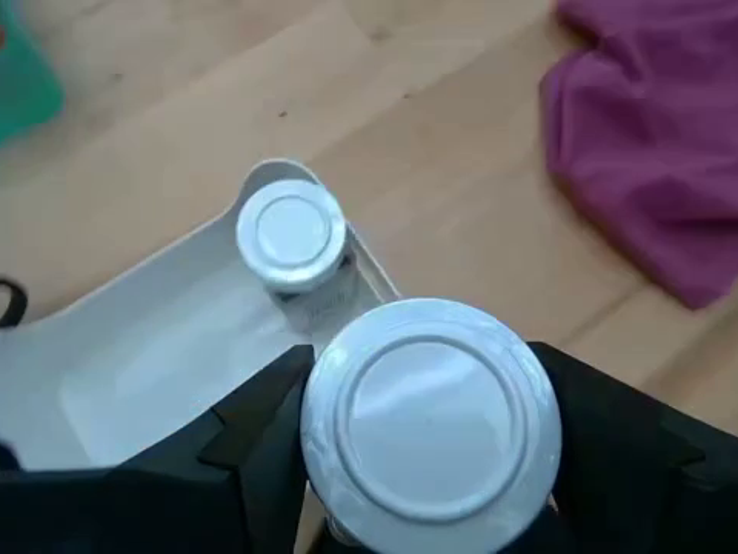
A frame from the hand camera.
### camera to the white tray @ (100, 383) distance pls
Answer in a sentence.
Along the camera's viewing axis, the white tray @ (100, 383) is 29.1 centimetres out.

### Of the two, the point at (737, 394) and the white-lidded jar @ (431, 408), which is closest to the camera? Answer in a sentence.
Of the point at (737, 394) and the white-lidded jar @ (431, 408), the shallower in depth is the white-lidded jar @ (431, 408).

### Could you figure out which of the point at (634, 413) and the point at (474, 282) is farther away? Answer in a sentence.
Of the point at (634, 413) and the point at (474, 282), the more distant from the viewpoint is the point at (474, 282).

### How far does the camera sit from the point at (383, 65)? Answer in a sentence.
The photo places the point at (383, 65) at a depth of 34.5 centimetres.

### Roughly how far is the point at (455, 342) from the white-lidded jar @ (431, 408) in the actual scene? Answer in a sentence.
The vector from the point at (455, 342) to the white-lidded jar @ (431, 408) has a length of 1.2 centimetres.

### How much distance separates the camera from the point at (455, 342)? Answer in a sentence.
The distance between the lens and the point at (455, 342) is 8.9 centimetres.

### What's the camera depth reading for the point at (474, 108)? Answer in a sentence.
As far as I can tell, the point at (474, 108) is 34.2 centimetres from the camera.

### Depth of the point at (337, 297) from the viewer? Answer in a sentence.
The camera depth at the point at (337, 297) is 27.9 centimetres.

